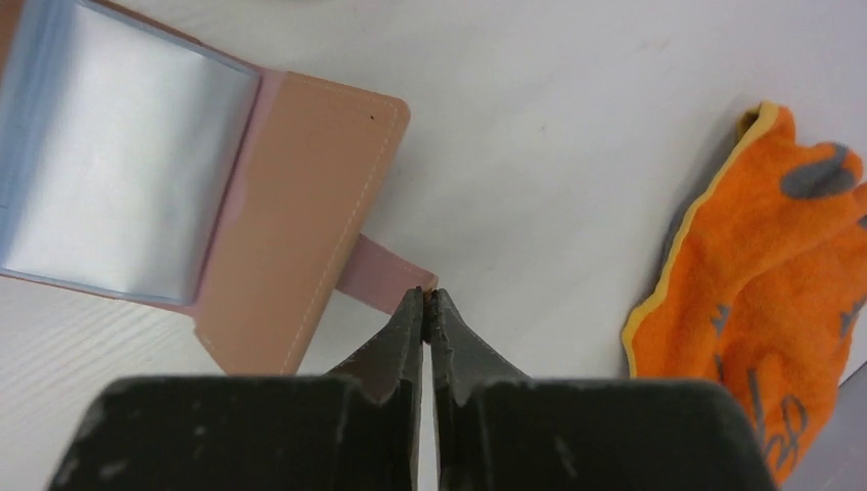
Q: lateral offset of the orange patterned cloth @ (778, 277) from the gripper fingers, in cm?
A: Right 20.8 cm.
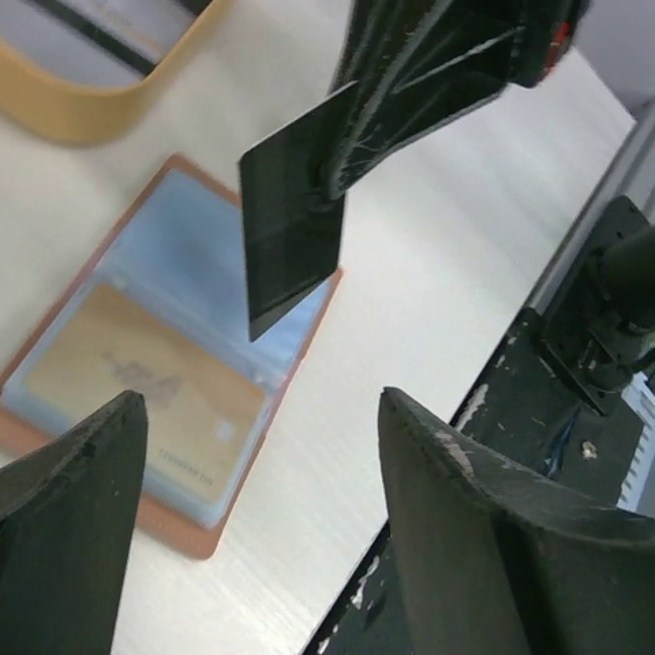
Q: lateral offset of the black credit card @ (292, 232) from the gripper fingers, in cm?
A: Right 1.0 cm.
